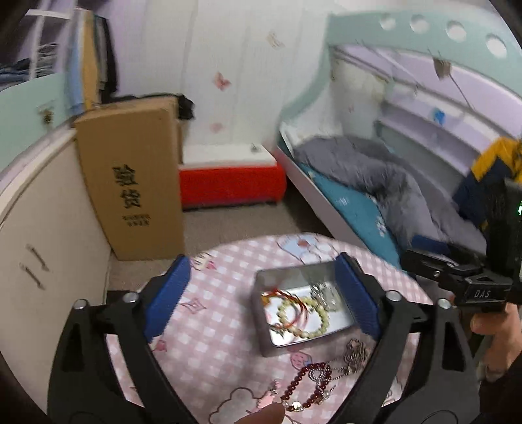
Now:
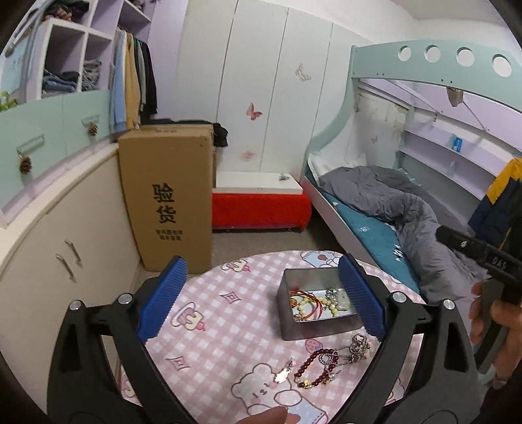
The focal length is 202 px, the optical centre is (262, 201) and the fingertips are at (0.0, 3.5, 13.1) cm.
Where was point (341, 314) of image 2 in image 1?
[331, 318]
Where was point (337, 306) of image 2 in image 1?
[325, 307]
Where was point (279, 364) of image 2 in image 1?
[262, 386]
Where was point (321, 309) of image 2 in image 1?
[307, 313]
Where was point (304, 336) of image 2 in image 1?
[288, 350]
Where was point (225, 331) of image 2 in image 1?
[190, 350]
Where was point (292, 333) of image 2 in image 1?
[273, 347]
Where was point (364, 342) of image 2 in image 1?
[361, 349]
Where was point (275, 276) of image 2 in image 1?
[247, 273]
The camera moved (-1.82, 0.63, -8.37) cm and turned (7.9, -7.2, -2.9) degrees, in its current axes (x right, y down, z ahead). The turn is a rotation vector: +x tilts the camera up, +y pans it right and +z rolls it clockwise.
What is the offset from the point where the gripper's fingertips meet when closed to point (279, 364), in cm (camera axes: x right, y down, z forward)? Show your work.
In image 1: (262, 386)
Lens distortion: too large to triangulate
Estimated depth: about 20.8 cm
Right of the camera: about 2.4 cm
Down from the camera: about 22.2 cm
Offset = (right, down, depth) - fingertips = (2.4, 22.2, 20.8) - (0.0, 3.5, 13.1) = (2.4, 18.7, 7.7) cm
Between the fingers? no
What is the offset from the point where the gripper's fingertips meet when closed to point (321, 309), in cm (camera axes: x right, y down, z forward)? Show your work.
In image 1: (307, 313)
Lens distortion: large, but it has little effect on this depth
Corrected for the turn = (307, 313) rotated by (-7.9, 7.2, 2.9) degrees = (333, 361)
Shift in y = 361 - 309 = 52 px
Pixels from centre = 361 - 201 = 160 px
Depth = (focal length * move down - pixels from centre * move ahead) / shift = (202 * 0.63 - 160 * (-8.37)) / 52 = (127.26 - (-1339.2)) / 52 = 1466.46 / 52 = 28.2 cm
Right of the camera: about 9.6 cm
Down from the camera: about 17.3 cm
Offset = (right, down, depth) - fingertips = (9.6, 17.3, 28.2) - (0.0, 3.5, 13.1) = (9.6, 13.8, 15.1) cm
Between the fingers? no
